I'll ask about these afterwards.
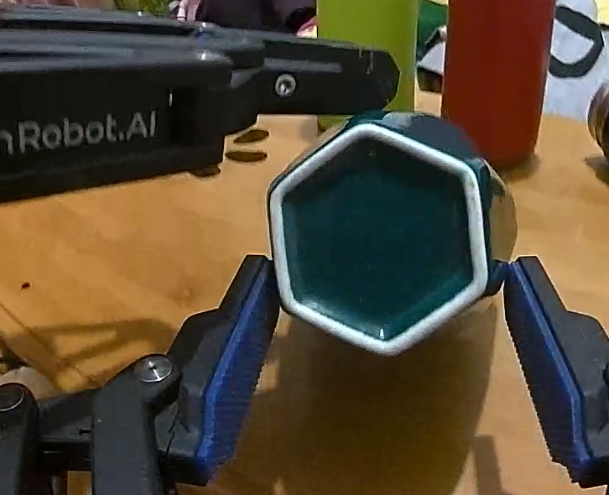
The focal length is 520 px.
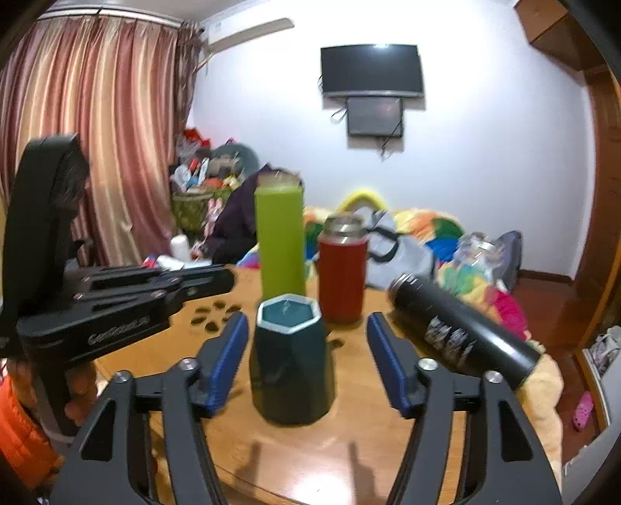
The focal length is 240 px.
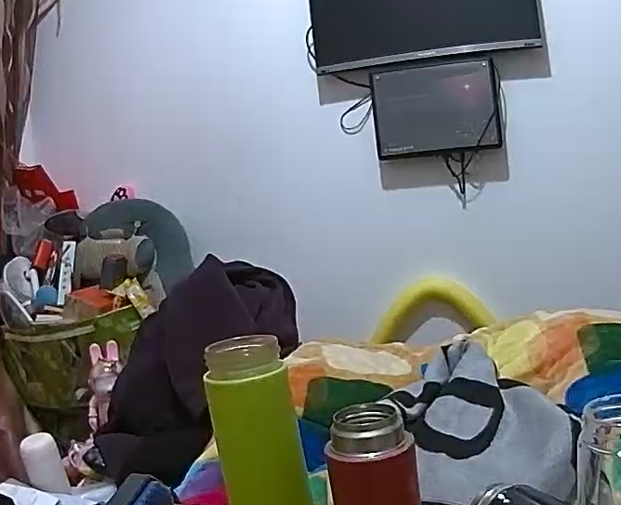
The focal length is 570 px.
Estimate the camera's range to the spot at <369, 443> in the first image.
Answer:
About 15.1 centimetres.
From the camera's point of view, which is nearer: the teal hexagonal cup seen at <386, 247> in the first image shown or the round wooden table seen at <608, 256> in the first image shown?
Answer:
The teal hexagonal cup is nearer the lens.
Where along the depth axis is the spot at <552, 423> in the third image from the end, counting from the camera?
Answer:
Roughly 8.0 centimetres.
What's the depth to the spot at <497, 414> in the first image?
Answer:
About 15.3 centimetres from the camera.
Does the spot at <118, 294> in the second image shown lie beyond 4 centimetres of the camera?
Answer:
Yes.
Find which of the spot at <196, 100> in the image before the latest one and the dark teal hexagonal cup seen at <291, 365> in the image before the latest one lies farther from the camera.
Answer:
The spot at <196, 100> in the image before the latest one.
